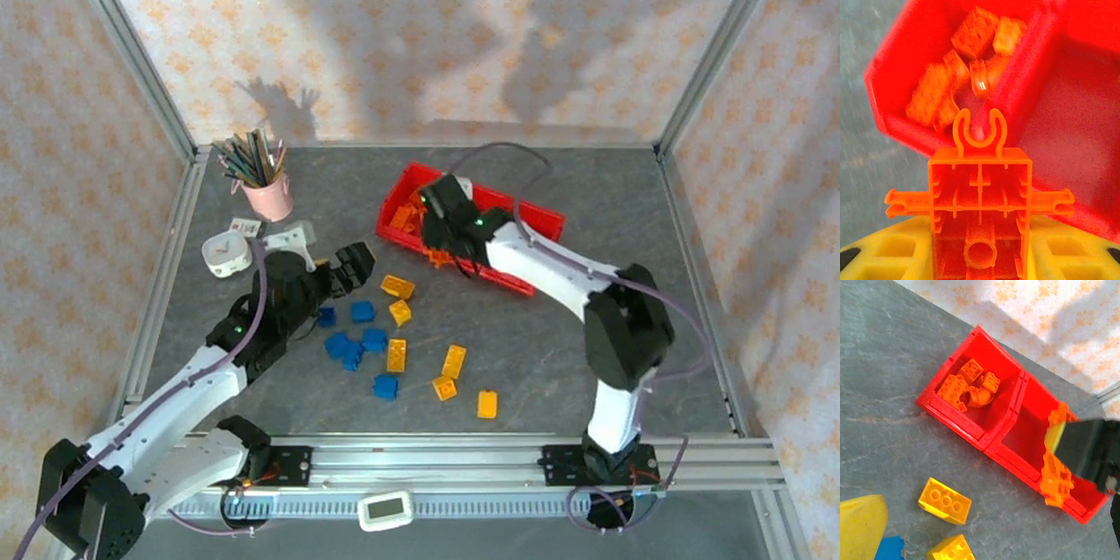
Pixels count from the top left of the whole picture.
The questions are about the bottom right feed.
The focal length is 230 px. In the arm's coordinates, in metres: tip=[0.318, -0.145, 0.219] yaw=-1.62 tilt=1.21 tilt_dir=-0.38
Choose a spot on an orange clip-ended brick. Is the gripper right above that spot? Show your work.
Orange clip-ended brick: pixel (1056, 478)
Spot straight below the gripper: (863, 553)
Offset right in the image ~ 0.138 m
Offset up in the image ~ 0.069 m
Image right, in the arm's axes = (cos(yaw), sin(yaw)) = (cos(-1.62), sin(-1.62)) = (-0.049, -0.999)
Image up, in the arm's axes = (-sin(yaw), cos(yaw)) = (0.999, -0.049)
Move = offset right * image right + offset up * image up = 0.138 * (-0.049, -0.999) + 0.069 * (0.999, -0.049) = (0.062, -0.141) m
New position = tip + move = (0.318, -0.145) + (0.062, -0.141) = (0.380, -0.286) m
Length of the move = sqrt(0.062**2 + (-0.141)**2) = 0.154 m
Lined up (within 0.02 m)? 0.154 >= 0.02, so no
